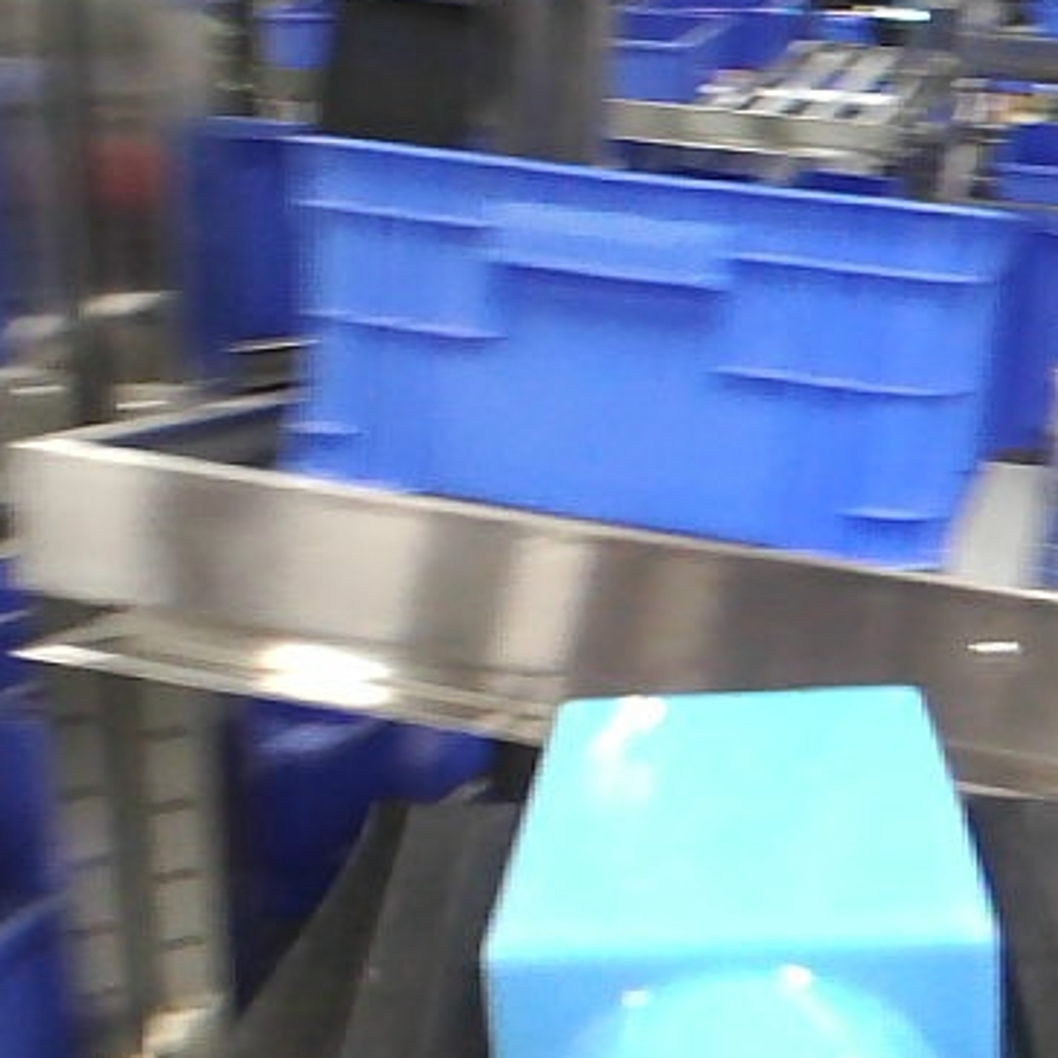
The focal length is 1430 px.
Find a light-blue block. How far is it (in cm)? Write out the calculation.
Pixel: (745, 943)
Edges: (486, 975), (1001, 975)
Size in the image = 1001 - 486 = 515 px
Real size ≈ 3.1 cm
Depth = focal length × real size / size in the image = 1430 × 3.1 / 515 = 8.6 cm
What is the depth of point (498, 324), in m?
0.648
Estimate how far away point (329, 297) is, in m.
0.672
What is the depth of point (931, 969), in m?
0.087
